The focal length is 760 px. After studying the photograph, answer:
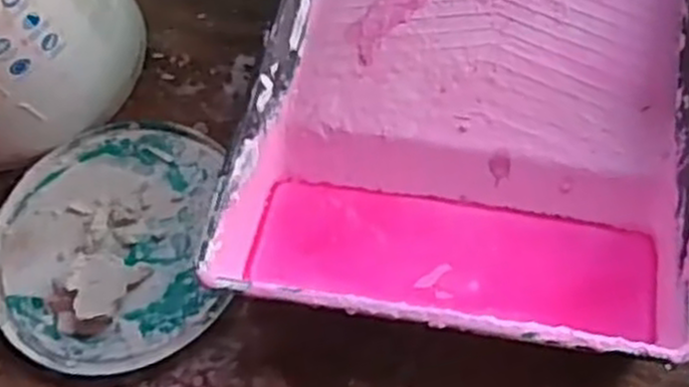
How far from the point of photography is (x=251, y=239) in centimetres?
51.2

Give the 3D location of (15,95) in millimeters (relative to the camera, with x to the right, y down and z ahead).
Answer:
(-188, -61, 488)

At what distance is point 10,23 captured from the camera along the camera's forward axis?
445mm

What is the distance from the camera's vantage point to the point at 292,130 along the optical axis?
512 mm

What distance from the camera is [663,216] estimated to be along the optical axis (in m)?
0.469

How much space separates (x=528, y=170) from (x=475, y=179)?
3.5 centimetres

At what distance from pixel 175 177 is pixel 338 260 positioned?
124 millimetres

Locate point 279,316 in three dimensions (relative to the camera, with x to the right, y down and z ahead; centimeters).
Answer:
(-3.7, 7.5, 50.7)

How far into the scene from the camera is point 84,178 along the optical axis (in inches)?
21.50

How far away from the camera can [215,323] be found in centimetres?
50.9

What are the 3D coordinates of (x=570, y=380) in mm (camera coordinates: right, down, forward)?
(141, 116, 474)

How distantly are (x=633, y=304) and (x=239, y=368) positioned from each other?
0.245 metres

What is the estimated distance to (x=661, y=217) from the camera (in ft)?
1.540

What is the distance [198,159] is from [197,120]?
3.1 cm

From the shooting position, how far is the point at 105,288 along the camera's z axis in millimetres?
509

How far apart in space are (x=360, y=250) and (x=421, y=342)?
69 mm

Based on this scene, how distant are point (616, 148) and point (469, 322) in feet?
0.512

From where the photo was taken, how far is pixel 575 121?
0.482 m
